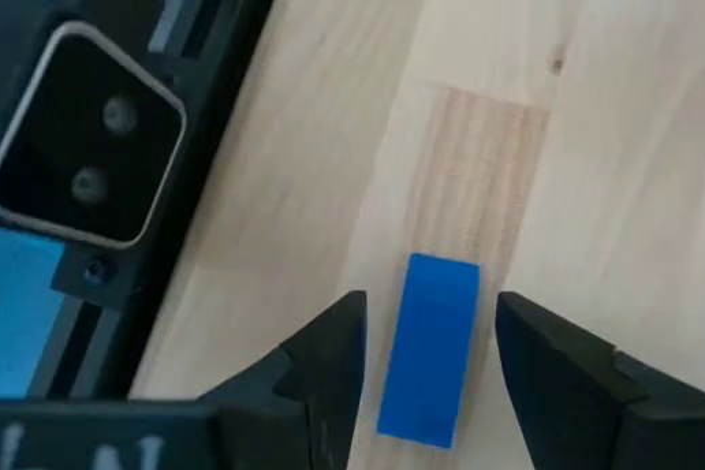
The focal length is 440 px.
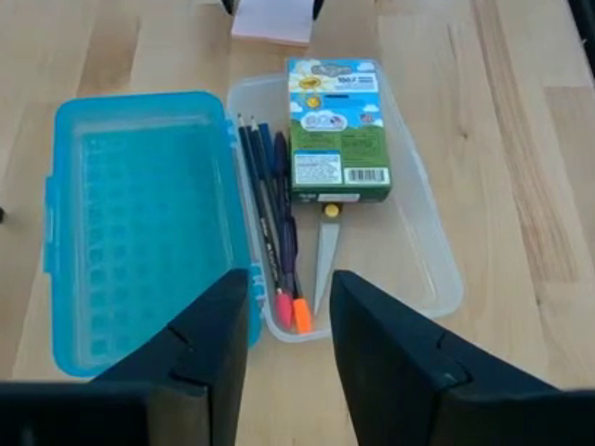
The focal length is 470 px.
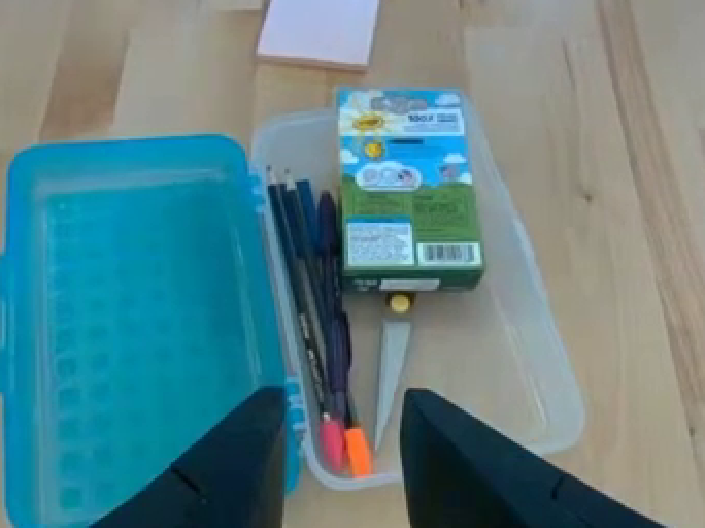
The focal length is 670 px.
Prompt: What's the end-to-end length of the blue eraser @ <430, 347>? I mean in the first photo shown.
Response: 4.9 cm

